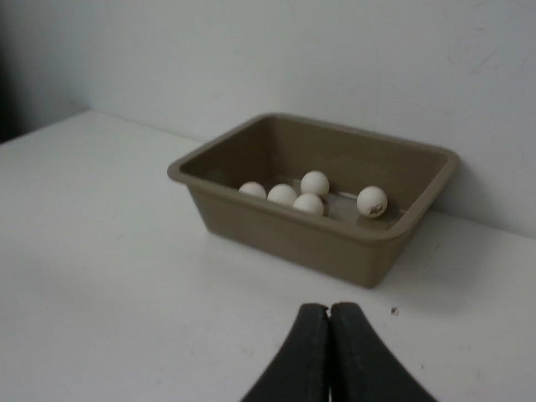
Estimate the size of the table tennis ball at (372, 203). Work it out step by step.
Real size ~ 4.1 cm
Opposite edges: (372, 186), (372, 217)
Size in the image = 217 - 186 = 31 px
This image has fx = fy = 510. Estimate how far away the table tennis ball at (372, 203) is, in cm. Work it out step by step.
Depth = focal length * real size / size in the image = 510 * 4.1 / 31 = 67.5 cm
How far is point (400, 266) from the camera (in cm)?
59.8
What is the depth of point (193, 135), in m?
0.900
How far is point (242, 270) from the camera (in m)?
0.596
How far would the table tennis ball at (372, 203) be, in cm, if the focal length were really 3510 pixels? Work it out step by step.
Depth = focal length * real size / size in the image = 3510 * 4.1 / 31 = 464.2 cm
